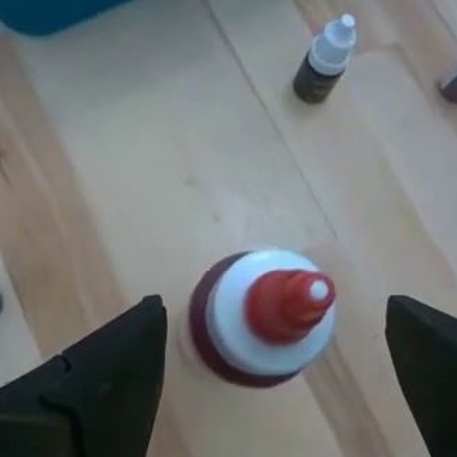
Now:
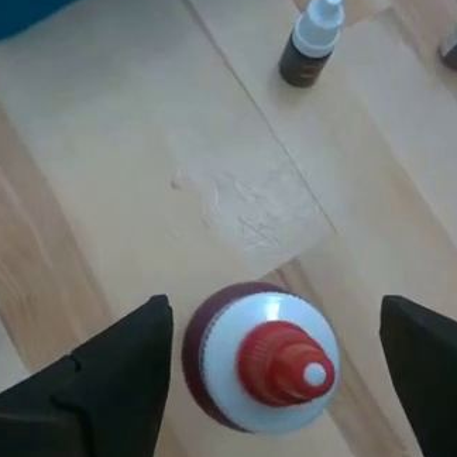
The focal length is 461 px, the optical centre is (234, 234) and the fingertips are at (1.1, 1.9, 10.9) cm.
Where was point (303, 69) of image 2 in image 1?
[316, 86]
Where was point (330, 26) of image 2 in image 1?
[344, 46]
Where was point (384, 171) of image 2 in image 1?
[384, 186]
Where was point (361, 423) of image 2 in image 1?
[347, 415]
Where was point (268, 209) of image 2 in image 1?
[275, 211]
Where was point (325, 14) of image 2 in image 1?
[340, 35]
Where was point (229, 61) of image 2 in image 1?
[248, 75]
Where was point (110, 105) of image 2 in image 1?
[136, 103]
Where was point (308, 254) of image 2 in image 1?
[310, 254]
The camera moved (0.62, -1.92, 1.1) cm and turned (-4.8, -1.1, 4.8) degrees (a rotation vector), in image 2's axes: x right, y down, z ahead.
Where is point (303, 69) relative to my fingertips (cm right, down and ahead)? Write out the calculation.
Match in image 1: (316, 86)
Lens distortion: small
Without the rotation = (316, 86) rotated by (4.8, 1.1, -4.8) degrees = (313, 35)
Parallax in y = 35 - 69 = -34 px
Pixels from centre = 35 - 234 = -199 px
Depth = (focal length × move down - pixels from centre × move ahead) / parallax = (461 × (-1.92) - (-199) × 1.1) / (-34) = (-885.12 - (-218.9)) / (-34) = -666.22 / (-34) = 19.6 cm
Right of the camera = (x - centre x) × depth / focal length = (303 - 234) × 19.6 / 461 = 2.9 cm
Down from the camera = (y - centre y) × depth / focal length = (69 - 234) × 19.6 / 461 = -7.0 cm
Offset = (right, down, depth) - fingertips = (2.9, -7.0, 19.6) - (1.1, 1.9, 10.9) = (1.8, -8.9, 8.7) cm
Between the fingers? no
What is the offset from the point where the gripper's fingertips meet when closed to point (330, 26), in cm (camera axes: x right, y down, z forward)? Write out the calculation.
Match in image 1: (344, 46)
Lens distortion: small
Without the rotation = (344, 46) rotated by (4.8, 1.1, -4.8) degrees = (339, -11)
Parallax in y = -11 - 26 = -37 px
Pixels from centre = -11 - 234 = -245 px
Depth = (focal length × move down - pixels from centre × move ahead) / parallax = (461 × (-1.92) - (-245) × 1.1) / (-37) = (-885.12 - (-269.5)) / (-37) = -615.62 / (-37) = 16.6 cm
Right of the camera = (x - centre x) × depth / focal length = (330 - 234) × 16.6 / 461 = 3.5 cm
Down from the camera = (y - centre y) × depth / focal length = (26 - 234) × 16.6 / 461 = -7.5 cm
Offset = (right, down, depth) - fingertips = (3.5, -7.5, 16.6) - (1.1, 1.9, 10.9) = (2.4, -9.4, 5.7) cm
Between the fingers? no
